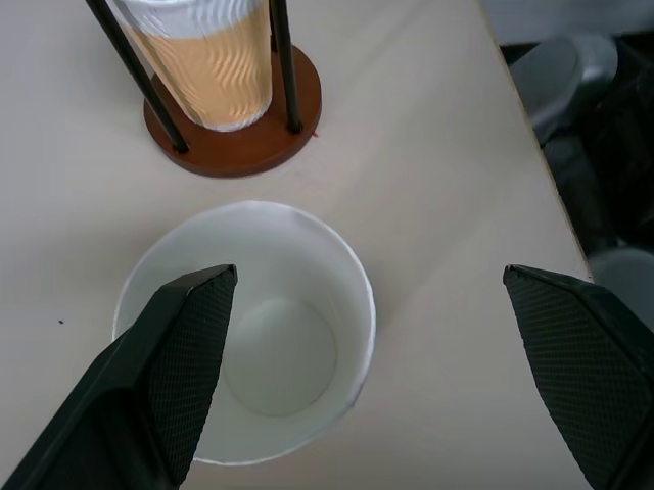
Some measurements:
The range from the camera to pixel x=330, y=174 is 23.2 centimeters.
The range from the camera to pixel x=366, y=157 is 23.5 centimeters.
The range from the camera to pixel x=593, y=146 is 39.8 centimeters.
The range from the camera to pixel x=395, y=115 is 24.4 centimeters.
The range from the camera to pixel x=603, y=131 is 38.7 centimeters.
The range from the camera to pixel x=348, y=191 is 22.8 centimeters.
